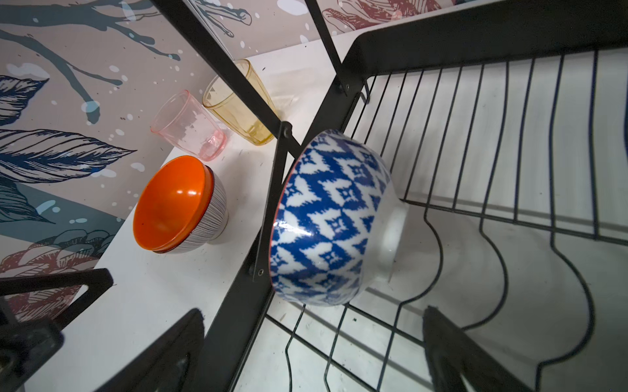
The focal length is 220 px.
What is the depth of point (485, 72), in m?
0.205
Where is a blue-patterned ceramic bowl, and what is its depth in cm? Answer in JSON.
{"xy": [341, 211], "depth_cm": 10.9}
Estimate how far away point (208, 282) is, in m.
0.276
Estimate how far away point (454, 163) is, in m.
0.181
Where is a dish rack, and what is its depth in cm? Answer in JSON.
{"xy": [482, 94], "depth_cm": 19.7}
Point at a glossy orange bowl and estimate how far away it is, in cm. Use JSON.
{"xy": [175, 221], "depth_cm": 29.7}
